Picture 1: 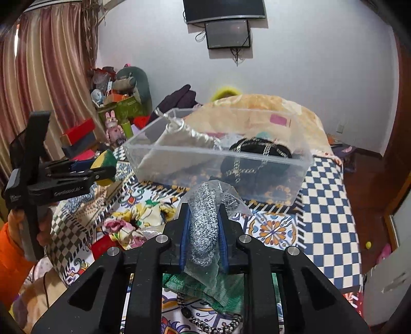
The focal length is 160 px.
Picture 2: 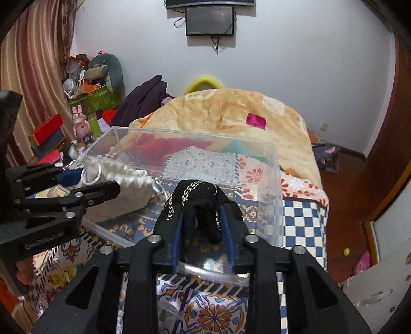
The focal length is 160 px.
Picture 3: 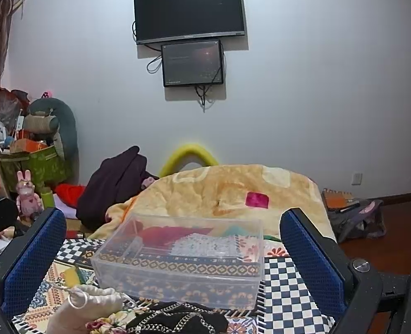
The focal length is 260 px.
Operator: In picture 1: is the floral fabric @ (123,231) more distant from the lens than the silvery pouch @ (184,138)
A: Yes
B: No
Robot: B: No
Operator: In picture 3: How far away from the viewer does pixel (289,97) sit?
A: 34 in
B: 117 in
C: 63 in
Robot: C: 63 in
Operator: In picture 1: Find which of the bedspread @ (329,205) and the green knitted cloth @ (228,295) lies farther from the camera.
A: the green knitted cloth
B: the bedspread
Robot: B: the bedspread
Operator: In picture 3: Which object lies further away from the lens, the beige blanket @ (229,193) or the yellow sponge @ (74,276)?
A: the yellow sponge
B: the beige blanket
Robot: B: the beige blanket
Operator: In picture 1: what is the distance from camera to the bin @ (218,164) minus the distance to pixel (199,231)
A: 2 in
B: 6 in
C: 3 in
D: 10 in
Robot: C: 3 in
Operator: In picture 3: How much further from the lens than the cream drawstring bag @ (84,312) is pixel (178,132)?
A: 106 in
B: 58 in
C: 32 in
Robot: B: 58 in
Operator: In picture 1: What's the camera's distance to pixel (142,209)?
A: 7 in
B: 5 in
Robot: A: 7 in
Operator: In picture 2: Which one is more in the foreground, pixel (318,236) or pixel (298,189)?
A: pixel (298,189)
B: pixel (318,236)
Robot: B: pixel (318,236)
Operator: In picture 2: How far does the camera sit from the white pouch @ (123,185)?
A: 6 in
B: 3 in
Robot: A: 6 in
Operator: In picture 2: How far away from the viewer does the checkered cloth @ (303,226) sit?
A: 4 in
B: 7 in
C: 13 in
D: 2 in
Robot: B: 7 in
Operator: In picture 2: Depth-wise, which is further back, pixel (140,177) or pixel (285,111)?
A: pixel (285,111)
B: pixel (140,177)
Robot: A: pixel (285,111)
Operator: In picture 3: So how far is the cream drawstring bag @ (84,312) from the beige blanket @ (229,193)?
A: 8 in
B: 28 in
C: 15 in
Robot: B: 28 in
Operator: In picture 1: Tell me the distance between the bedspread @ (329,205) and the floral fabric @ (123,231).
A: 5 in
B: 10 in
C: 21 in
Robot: B: 10 in
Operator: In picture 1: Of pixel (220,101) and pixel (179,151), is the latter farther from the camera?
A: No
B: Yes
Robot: A: No
